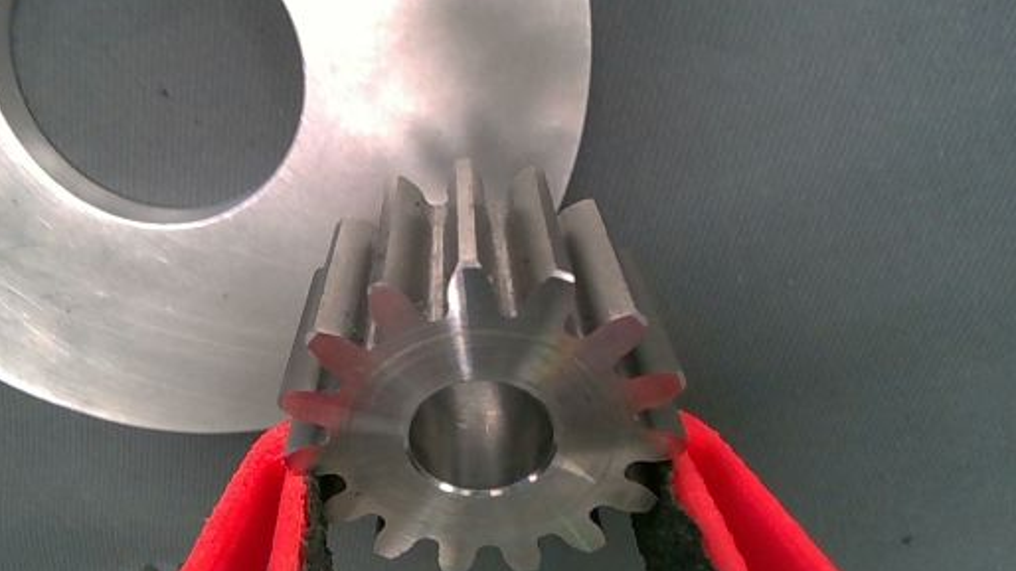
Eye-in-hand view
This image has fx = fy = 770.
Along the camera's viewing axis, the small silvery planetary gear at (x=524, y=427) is 83 mm out.
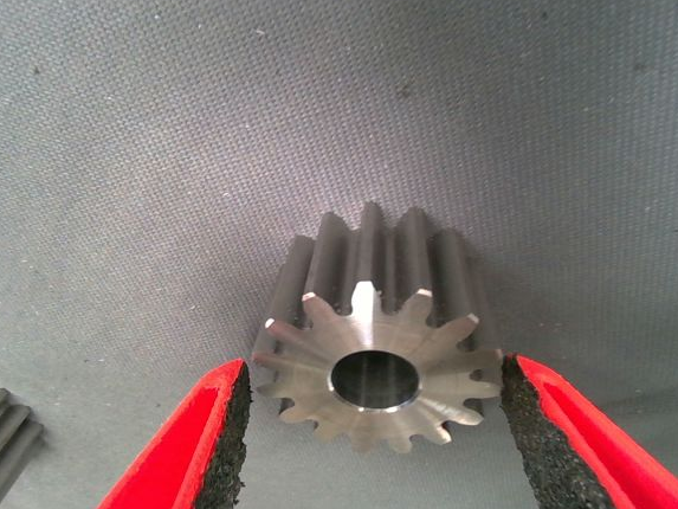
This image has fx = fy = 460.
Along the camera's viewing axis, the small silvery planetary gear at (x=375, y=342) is 82 mm out.
